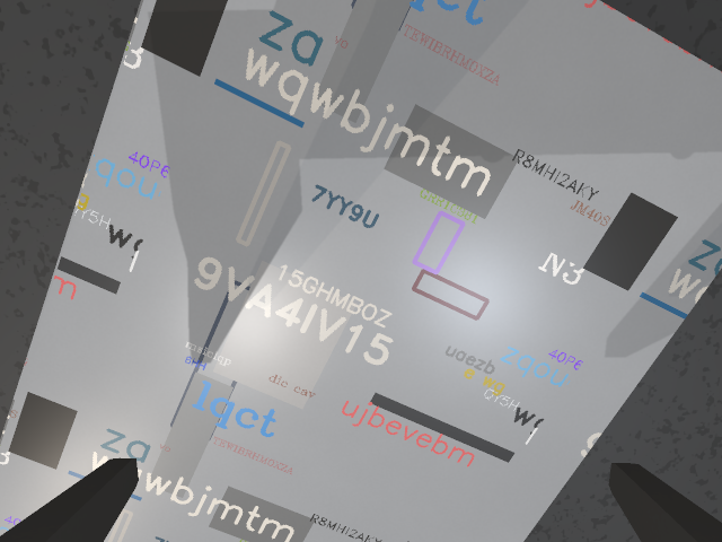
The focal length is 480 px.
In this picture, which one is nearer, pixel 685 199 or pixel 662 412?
pixel 685 199

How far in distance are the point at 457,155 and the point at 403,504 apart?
0.339 ft

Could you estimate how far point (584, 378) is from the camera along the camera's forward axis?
13.4 cm

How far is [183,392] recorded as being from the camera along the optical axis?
0.135 metres

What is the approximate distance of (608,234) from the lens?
122 mm

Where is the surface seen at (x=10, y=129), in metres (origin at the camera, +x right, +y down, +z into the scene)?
(-0.095, -0.038, 0.131)

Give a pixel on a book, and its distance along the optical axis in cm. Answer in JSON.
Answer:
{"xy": [367, 267], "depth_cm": 12.5}

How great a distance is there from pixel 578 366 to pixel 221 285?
9.9 centimetres

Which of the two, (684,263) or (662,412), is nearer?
(684,263)

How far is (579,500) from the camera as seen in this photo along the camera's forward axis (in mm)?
166

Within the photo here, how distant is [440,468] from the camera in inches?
5.59

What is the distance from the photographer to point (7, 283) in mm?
143

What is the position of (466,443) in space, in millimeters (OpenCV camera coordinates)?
(31, 50, 140)

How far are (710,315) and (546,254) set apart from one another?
2.57 inches

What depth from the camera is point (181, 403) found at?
13.6 centimetres

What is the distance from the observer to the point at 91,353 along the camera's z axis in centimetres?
13.1

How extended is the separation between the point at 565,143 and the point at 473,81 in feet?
0.089
